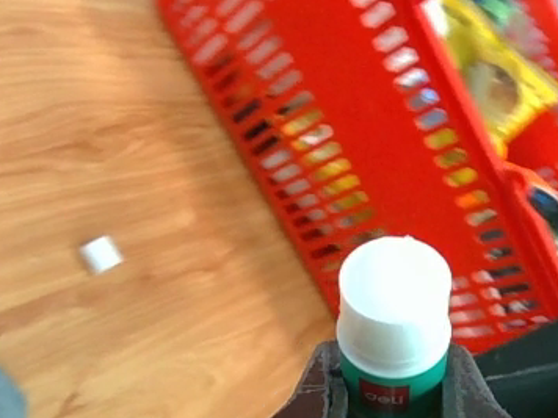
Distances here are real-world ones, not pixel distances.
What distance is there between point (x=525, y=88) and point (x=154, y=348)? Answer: 386mm
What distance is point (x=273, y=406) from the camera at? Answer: 554mm
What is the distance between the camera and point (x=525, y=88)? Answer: 595mm
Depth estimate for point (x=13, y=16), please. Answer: 528mm
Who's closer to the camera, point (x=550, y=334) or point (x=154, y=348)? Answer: point (x=550, y=334)
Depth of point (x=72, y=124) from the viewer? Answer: 527mm
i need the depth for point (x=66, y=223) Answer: 492mm
